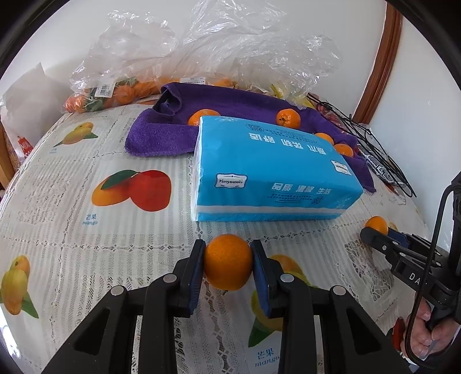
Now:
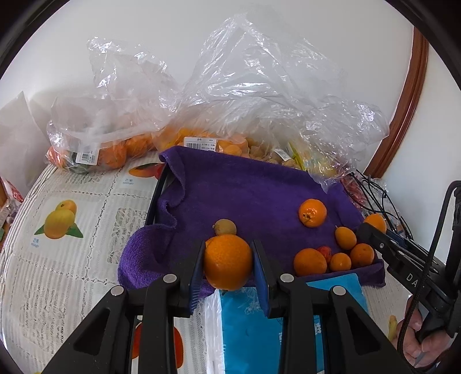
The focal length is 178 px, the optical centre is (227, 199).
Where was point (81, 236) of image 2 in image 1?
[96, 137]
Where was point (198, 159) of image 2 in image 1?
[192, 90]
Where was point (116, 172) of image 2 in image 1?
[126, 105]
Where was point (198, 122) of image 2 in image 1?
[190, 65]
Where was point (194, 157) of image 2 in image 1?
[188, 88]
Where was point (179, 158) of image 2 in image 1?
[176, 89]
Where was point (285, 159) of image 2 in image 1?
[264, 91]
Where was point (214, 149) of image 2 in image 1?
[204, 83]
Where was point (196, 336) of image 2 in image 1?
[185, 180]
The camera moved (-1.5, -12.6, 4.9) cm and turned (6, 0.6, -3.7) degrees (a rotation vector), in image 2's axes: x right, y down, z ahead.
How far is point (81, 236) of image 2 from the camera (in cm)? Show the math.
Same point in image 1: (96, 137)
Lens distortion: too large to triangulate
Estimated depth ≈ 15.2 cm
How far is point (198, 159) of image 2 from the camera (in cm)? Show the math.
Same point in image 1: (192, 90)
Lens distortion: too large to triangulate
Estimated depth ≈ 27.0 cm
